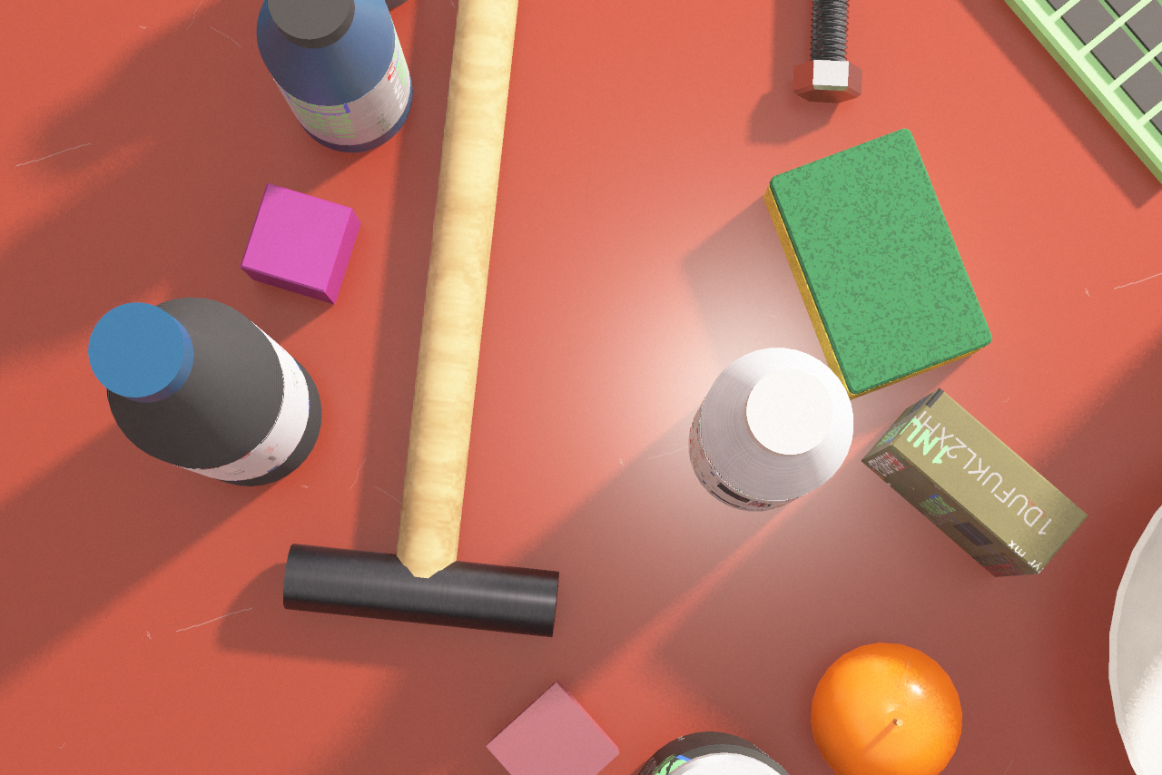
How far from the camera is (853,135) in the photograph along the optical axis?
0.916 meters

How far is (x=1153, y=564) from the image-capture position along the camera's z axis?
2.835 ft

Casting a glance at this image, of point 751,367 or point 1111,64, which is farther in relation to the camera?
point 1111,64

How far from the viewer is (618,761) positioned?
0.890m

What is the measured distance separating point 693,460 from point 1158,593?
19.6 cm

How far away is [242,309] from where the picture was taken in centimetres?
90.9

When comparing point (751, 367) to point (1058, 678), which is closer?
point (751, 367)

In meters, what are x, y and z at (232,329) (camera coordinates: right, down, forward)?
(-0.121, -0.020, 0.752)

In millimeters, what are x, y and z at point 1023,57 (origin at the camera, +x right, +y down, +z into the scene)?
(188, -141, 919)

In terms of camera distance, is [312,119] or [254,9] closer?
[312,119]

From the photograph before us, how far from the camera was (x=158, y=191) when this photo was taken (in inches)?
36.00

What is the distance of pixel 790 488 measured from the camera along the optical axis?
30.97 inches

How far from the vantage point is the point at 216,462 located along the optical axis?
30.37 inches

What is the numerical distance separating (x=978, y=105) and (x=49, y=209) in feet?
1.300

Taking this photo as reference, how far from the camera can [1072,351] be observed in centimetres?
90.7

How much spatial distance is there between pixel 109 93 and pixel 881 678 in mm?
405

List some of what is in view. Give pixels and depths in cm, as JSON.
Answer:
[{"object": "bottle", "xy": [206, 389], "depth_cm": 72.2}, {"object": "cube", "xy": [553, 739], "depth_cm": 85.4}]

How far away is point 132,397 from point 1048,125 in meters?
0.432
